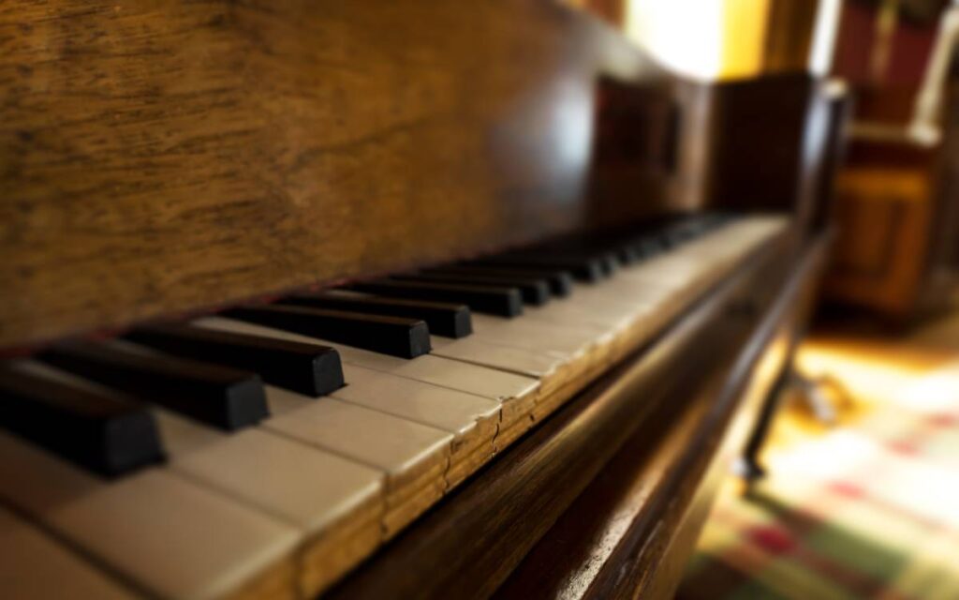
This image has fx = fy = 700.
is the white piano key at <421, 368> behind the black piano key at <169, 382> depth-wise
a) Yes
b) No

a) Yes

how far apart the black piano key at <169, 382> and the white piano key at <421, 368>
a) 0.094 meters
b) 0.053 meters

a) 0.094 meters

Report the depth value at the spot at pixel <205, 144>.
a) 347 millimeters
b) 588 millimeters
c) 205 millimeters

a) 347 millimeters

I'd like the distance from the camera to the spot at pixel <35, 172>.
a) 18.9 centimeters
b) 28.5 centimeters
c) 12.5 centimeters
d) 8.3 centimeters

b) 28.5 centimeters

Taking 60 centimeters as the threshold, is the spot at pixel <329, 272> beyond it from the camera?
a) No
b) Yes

a) No

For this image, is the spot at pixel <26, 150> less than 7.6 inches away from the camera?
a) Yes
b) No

b) No

